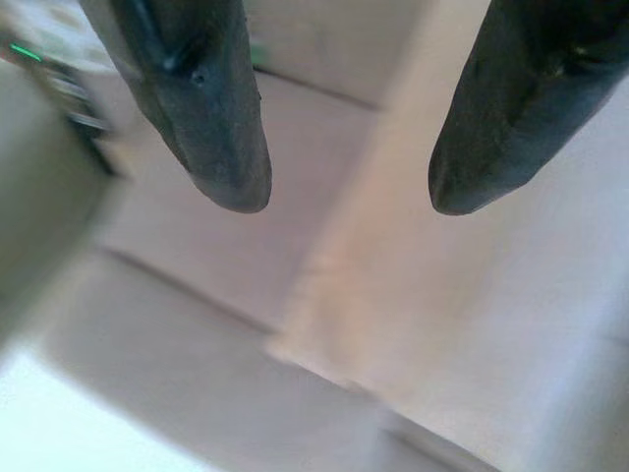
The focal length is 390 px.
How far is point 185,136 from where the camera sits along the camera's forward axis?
0.063 meters

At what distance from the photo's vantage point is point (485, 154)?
7.2 cm

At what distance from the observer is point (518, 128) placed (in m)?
0.062

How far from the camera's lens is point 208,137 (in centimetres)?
6.3

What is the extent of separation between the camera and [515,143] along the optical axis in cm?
6.5

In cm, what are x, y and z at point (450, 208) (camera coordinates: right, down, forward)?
(3.5, -0.8, 9.9)

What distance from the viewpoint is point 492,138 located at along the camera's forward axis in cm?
6.7

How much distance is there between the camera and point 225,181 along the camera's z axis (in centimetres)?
7.6

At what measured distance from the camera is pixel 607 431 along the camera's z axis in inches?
33.09

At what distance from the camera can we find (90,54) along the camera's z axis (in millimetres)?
634
